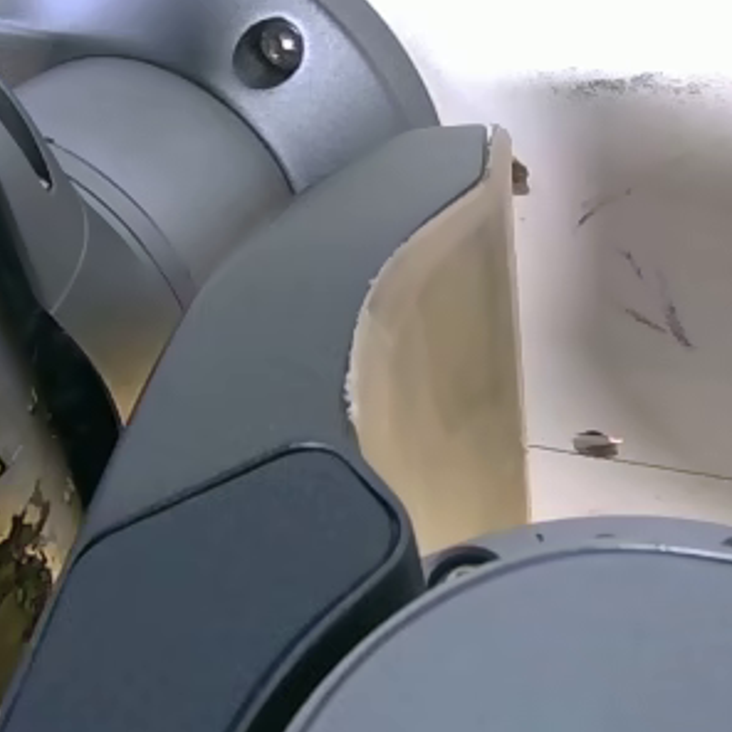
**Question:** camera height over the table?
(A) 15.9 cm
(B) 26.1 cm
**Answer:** (A)

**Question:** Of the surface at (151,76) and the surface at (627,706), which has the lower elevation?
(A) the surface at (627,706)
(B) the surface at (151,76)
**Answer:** (B)

